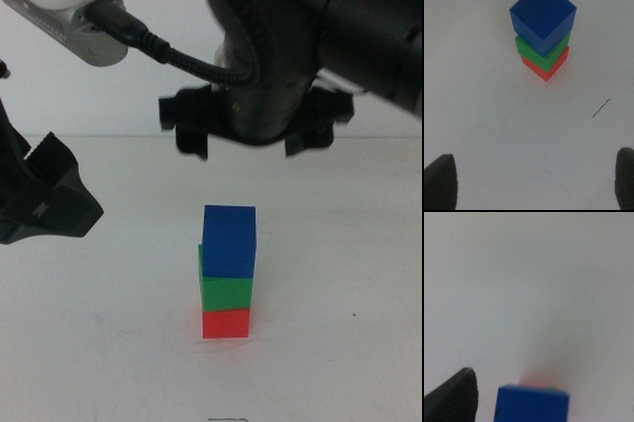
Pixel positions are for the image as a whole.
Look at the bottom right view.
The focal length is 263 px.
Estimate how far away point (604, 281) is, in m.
0.352
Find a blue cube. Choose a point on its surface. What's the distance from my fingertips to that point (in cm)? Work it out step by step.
Where the fingertips would meet: pixel (554, 389), depth ≈ 11.9 cm
Blue cube: pixel (532, 403), depth ≈ 20.7 cm
Ahead = object depth - fingertip depth = 20.7 - 11.9 = 8.8 cm
Right of the fingertips ≈ -1.2 cm
Down from the fingertips ≈ 3.4 cm
Total distance = √(ahead² + right² + down²) = √(8.8² + (-1.2)² + 3.4²) = 9.5 cm
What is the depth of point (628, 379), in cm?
32.0
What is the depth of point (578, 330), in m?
0.335
